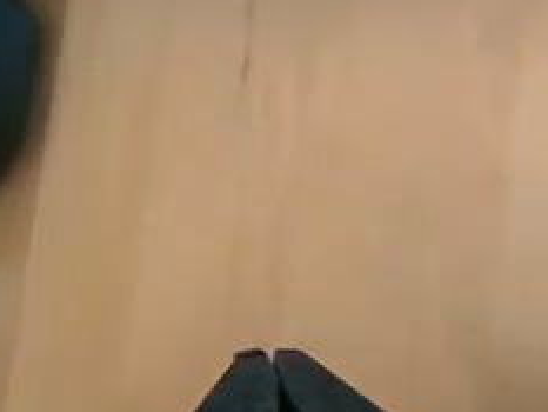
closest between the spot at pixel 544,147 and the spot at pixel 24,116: the spot at pixel 544,147
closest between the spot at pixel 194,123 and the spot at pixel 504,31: the spot at pixel 504,31
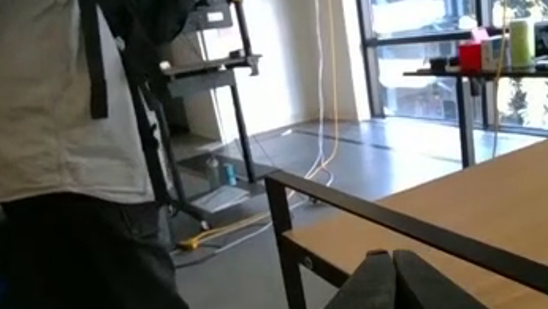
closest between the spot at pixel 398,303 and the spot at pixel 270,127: the spot at pixel 398,303
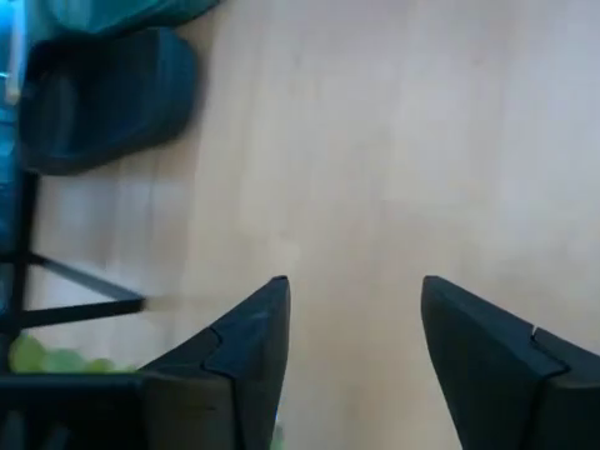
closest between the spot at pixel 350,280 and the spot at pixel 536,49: the spot at pixel 536,49
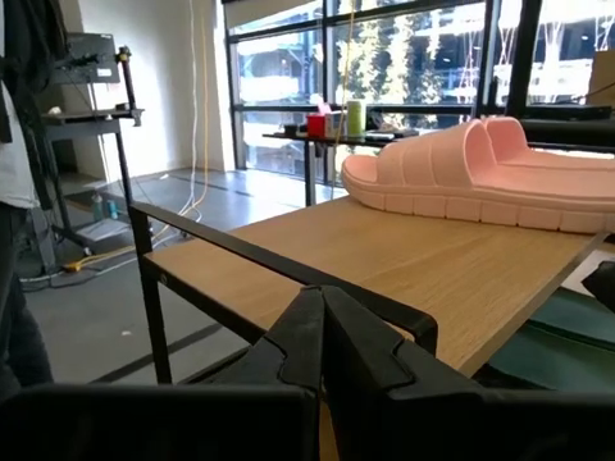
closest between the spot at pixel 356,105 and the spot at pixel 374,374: the spot at pixel 374,374
